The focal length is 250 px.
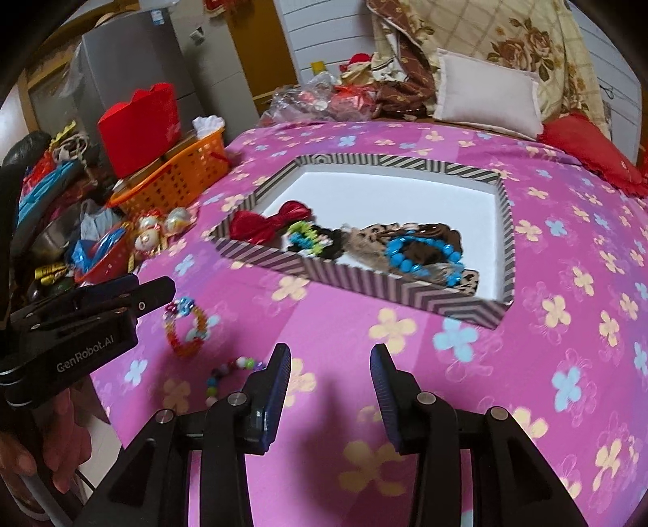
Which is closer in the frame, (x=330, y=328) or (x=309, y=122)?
(x=330, y=328)

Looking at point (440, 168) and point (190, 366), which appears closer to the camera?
point (190, 366)

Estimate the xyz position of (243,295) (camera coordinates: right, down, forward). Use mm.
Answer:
(-87, 8, 255)

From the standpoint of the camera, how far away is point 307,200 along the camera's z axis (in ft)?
1.134

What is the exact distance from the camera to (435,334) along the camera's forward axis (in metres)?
0.182

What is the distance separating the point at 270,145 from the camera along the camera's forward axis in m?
0.597

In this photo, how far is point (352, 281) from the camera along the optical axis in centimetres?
21.0

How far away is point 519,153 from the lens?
0.333m

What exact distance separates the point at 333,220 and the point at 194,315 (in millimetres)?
200

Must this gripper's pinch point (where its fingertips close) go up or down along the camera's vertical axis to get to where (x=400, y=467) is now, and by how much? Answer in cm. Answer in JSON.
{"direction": "down", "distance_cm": 7.9}

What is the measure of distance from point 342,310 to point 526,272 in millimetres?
193

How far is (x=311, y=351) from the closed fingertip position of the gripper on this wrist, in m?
0.071

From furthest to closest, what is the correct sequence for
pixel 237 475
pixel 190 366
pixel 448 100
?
pixel 448 100 → pixel 190 366 → pixel 237 475

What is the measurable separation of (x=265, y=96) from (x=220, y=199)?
3.633 feet

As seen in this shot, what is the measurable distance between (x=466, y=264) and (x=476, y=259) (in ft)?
0.046

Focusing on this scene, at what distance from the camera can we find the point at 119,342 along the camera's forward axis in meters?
0.080

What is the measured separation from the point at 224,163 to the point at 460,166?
51.4 cm

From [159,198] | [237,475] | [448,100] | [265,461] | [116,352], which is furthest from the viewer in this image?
[448,100]

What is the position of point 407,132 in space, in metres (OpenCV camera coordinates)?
(0.193, -0.371, 0.490)

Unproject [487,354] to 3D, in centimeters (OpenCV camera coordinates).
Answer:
(12.3, 5.1, 15.8)

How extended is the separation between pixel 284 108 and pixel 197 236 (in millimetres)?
644

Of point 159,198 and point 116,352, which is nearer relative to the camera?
point 116,352

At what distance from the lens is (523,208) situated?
0.252 metres

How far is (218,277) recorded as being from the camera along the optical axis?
0.934 feet

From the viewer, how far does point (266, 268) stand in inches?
10.75

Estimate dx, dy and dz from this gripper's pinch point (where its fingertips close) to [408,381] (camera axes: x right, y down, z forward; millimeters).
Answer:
(30, -1, -41)

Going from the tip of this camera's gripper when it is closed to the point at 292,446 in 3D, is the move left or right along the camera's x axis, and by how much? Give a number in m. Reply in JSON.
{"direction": "left", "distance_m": 0.025}
